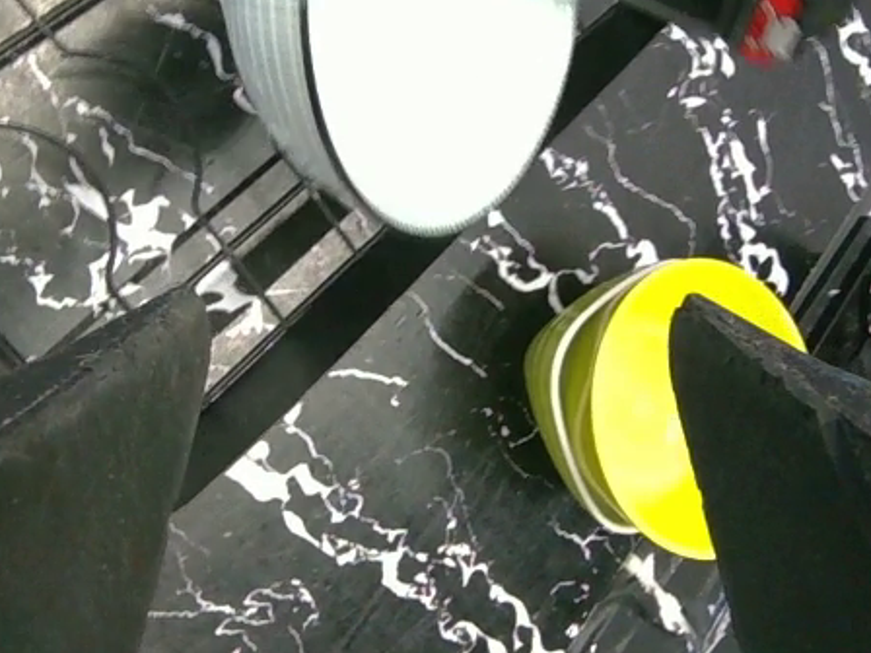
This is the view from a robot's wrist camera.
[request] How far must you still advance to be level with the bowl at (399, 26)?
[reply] 0.095 metres.
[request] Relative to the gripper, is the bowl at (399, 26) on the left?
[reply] Yes
